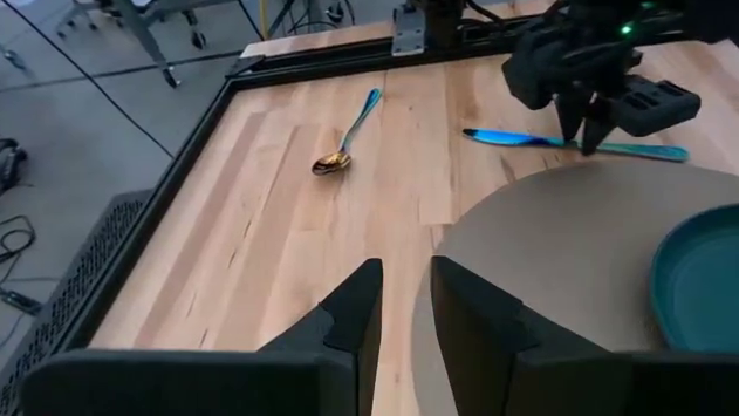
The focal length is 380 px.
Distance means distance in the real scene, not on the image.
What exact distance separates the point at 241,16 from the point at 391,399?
3.791 m

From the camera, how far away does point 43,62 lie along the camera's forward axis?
3618 millimetres

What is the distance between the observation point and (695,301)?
0.901 feet

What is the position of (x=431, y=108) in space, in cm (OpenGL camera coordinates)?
(8.6, 13.7, -52.3)

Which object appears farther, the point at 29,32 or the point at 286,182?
the point at 29,32

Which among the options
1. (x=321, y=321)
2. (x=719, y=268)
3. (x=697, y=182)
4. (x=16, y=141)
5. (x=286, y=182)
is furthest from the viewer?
(x=16, y=141)

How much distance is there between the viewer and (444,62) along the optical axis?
596mm

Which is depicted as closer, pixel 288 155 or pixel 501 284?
pixel 501 284

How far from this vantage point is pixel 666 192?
35.2 centimetres

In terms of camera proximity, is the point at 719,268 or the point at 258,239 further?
the point at 258,239

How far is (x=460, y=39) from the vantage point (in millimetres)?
589

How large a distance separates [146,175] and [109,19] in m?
3.293

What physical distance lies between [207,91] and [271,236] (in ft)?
8.314

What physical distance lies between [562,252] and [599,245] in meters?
0.032

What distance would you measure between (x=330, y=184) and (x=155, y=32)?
4.045 meters

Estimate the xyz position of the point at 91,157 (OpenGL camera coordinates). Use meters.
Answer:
(-1.711, 0.310, -2.333)

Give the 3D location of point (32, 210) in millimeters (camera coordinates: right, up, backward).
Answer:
(-1851, -13, -2077)

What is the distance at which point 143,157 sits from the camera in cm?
221.4

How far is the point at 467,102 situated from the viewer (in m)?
0.513

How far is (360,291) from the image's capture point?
0.265ft

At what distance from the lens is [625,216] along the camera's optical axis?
0.346 metres

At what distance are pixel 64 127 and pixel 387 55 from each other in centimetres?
304.5

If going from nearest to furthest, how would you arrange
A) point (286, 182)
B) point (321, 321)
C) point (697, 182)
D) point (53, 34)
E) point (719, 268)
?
point (321, 321) < point (719, 268) < point (697, 182) < point (286, 182) < point (53, 34)
